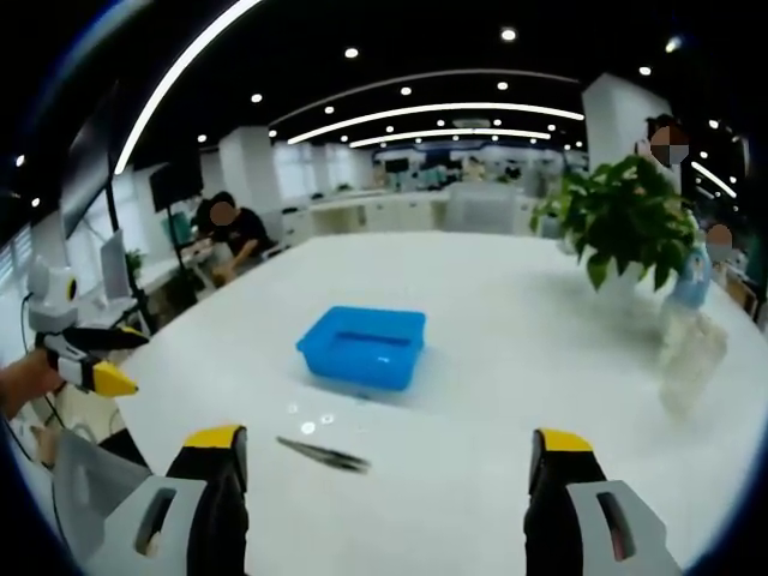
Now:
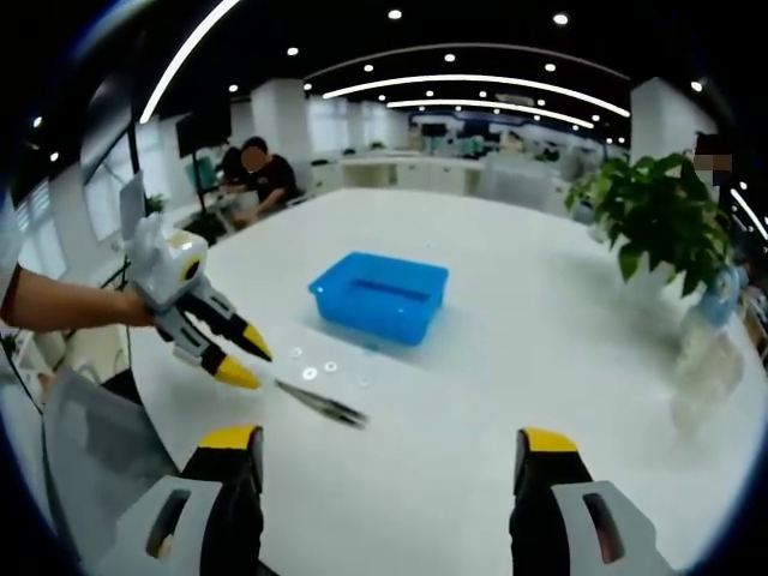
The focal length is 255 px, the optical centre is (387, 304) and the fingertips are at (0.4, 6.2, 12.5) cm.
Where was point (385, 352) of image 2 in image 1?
[377, 399]
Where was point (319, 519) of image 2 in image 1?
[336, 558]
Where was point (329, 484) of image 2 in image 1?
[340, 526]
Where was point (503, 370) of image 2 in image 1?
[490, 398]
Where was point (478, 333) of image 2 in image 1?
[461, 367]
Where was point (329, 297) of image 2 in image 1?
[316, 353]
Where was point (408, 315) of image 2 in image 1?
[393, 362]
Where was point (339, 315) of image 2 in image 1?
[328, 369]
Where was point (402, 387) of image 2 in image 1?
[397, 429]
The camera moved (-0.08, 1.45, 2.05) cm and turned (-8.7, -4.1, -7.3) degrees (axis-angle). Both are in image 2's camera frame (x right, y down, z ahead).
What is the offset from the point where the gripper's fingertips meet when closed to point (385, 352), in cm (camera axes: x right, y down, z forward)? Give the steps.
In image 1: (377, 399)
Lens distortion: small
With the camera's turn undone = (377, 399) rotated by (8.7, 4.1, 7.3) degrees = (386, 356)
Disparity in y = 356 - 352 = 4 px, too small to triangulate
Depth ~ 31.1 cm
Right of the camera = (x - centre x) * depth / focal length = (385 - 387) * 31.1 / 255 = -0.2 cm
Down from the camera = (y - centre y) * depth / focal length = (352 - 304) * 31.1 / 255 = 5.9 cm
From the fingertips = (right, down, depth) - fingertips = (-0.2, 5.9, 31.1) - (0.4, 6.2, 12.5) = (-0.6, -0.3, 18.6) cm
If I closed now, would that point be between the fingertips? no
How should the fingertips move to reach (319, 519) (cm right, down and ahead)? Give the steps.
In image 1: (336, 558)
Lens distortion: too large to triangulate
Depth ~ 15.4 cm
Right of the camera ~ -5.8 cm
Down from the camera ~ 18.2 cm
From the fingertips = (right, down, depth) - fingertips = (-5.8, 18.2, 15.4) - (0.4, 6.2, 12.5) = (-6.2, 12.0, 2.9) cm
If I closed now, would that point be between the fingertips? no
